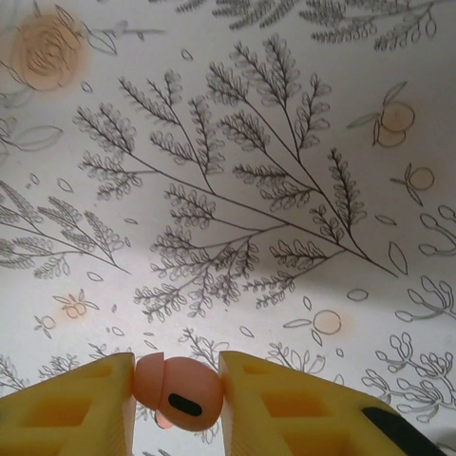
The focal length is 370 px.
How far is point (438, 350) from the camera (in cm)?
12.1
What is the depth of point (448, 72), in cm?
10.7
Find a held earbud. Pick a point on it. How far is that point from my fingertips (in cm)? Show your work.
Where the fingertips would meet: at (177, 369), depth ≈ 9.3 cm
Held earbud: at (175, 385), depth ≈ 9.3 cm
Forward = object depth - fingertip depth = 9.3 - 9.3 = 0.0 cm
Right of the fingertips ≈ -0.1 cm
Down from the fingertips ≈ 0.4 cm
Distance = √(forward² + right² + down²) = √(0.0² + (-0.1)² + 0.4²) = 0.4 cm
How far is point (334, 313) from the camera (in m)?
0.13
